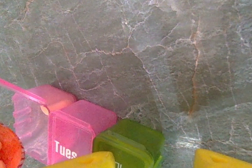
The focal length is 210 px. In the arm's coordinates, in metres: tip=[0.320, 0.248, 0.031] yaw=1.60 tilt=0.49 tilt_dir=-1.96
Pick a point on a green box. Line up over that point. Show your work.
Green box: pixel (131, 159)
Where the gripper would land: (153, 158)
Gap right in the picture ≈ -0.006 m
Gap up in the picture ≈ 0.004 m
Picture right, in the arm's axes = (cos(yaw), sin(yaw)) = (cos(1.60), sin(1.60)) = (-0.029, 1.000)
Picture up, in the arm's axes = (-sin(yaw), cos(yaw)) = (-1.000, -0.029)
Move = gap right × picture right + gap up × picture up = -0.006 × (-0.029, 1.000) + 0.004 × (-1.000, -0.029) = (-0.004, -0.006) m
Target = tip + move = (0.320, 0.248) + (-0.004, -0.006) = (0.316, 0.242) m
Distance to move = √((-0.004)² + (-0.006)²) = 0.007 m
Already lined up (within 0.02 m)? 0.007 < 0.02, so yes
